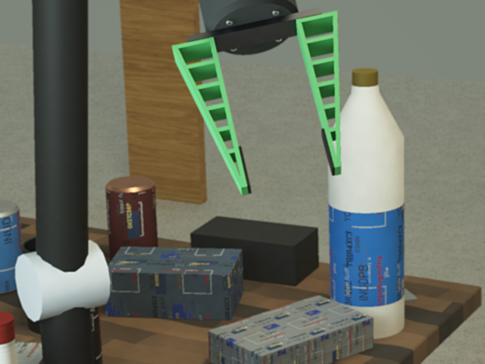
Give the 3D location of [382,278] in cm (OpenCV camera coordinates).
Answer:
(16.2, 11.2, 166.2)

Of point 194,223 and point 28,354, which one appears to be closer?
point 28,354

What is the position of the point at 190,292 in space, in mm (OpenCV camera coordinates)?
(-63, 134, 1748)

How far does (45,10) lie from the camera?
125.7 centimetres

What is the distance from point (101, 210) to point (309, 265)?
2678 mm

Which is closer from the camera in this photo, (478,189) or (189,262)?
(189,262)

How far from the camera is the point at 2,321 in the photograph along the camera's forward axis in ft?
3.766

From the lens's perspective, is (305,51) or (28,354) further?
(28,354)

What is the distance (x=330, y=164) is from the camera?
980 millimetres

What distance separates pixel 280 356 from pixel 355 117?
28.3 cm

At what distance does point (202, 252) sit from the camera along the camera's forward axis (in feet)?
5.945

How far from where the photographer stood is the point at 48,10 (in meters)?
1.255

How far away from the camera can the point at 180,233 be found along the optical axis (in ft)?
13.991

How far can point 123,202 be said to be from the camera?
1.883 meters

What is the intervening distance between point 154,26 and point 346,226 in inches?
112.96

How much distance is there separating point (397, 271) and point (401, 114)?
12.949 feet

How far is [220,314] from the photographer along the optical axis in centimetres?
175.0
